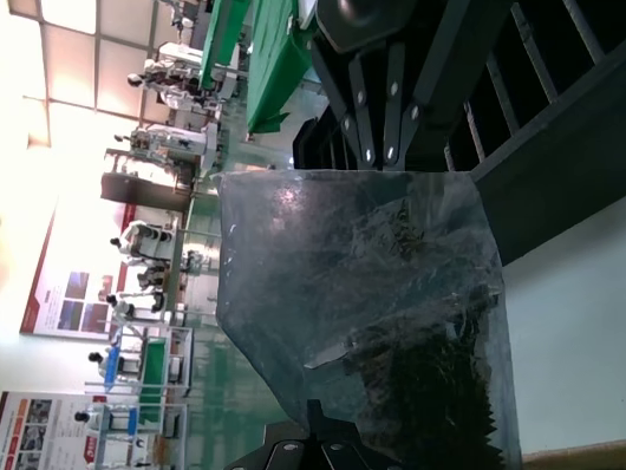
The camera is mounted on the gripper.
Report the depth value at the surface at (183, 82). Measure in m. 5.94 m
Report the depth value at the bag at pixel (369, 343). Measure in m. 0.18 m
Report the depth value at the surface at (621, 67). Measure in m. 0.26 m
Report the depth value at the surface at (305, 384). Measure in m. 0.18 m
Report the depth value at the surface at (441, 395). Measure in m. 0.19 m
Report the depth value at the surface at (75, 98). Measure in m. 7.61 m
how far away is the surface at (51, 18) from the camera in this shot
Measure in m. 6.52 m
